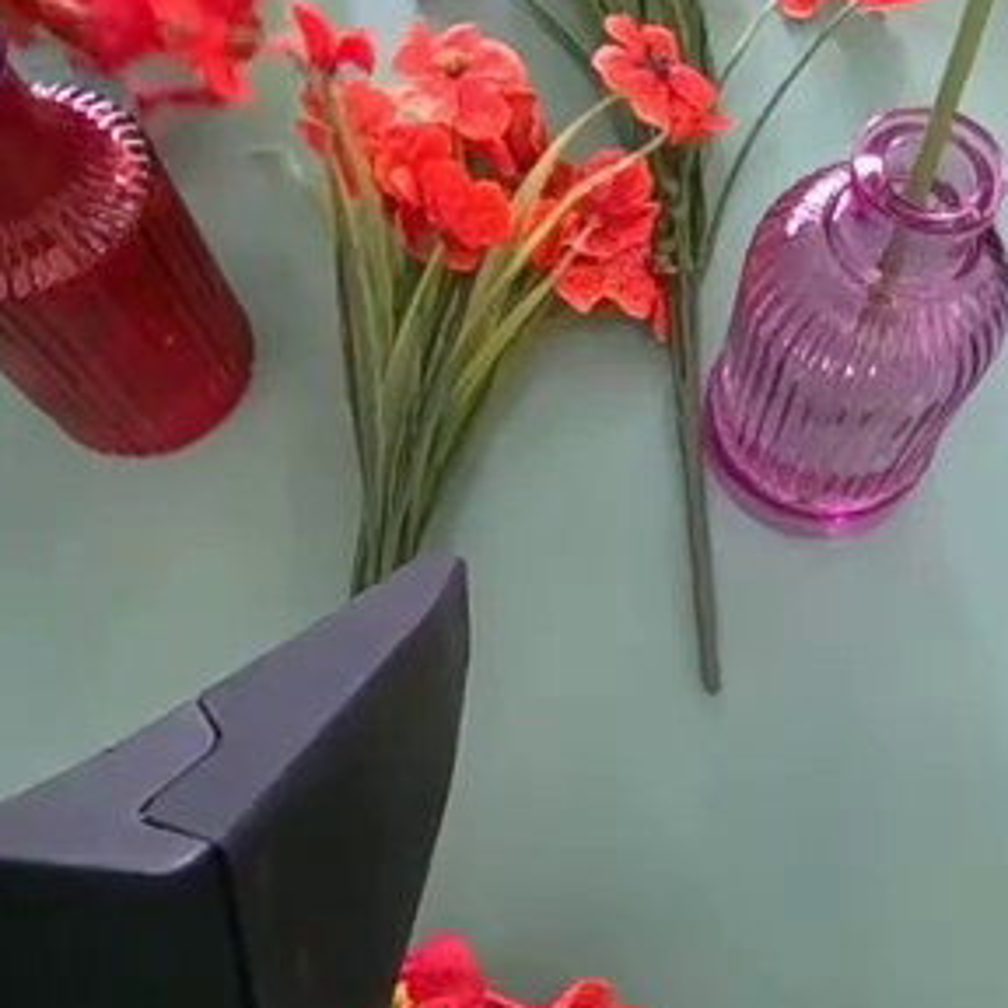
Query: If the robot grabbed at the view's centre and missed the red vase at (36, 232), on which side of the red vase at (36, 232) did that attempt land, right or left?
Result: Right
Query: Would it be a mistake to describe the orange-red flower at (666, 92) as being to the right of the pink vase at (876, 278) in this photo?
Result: Yes
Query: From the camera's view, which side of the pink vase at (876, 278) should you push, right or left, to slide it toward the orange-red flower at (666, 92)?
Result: Right
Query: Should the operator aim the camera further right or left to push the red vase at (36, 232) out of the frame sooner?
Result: Right
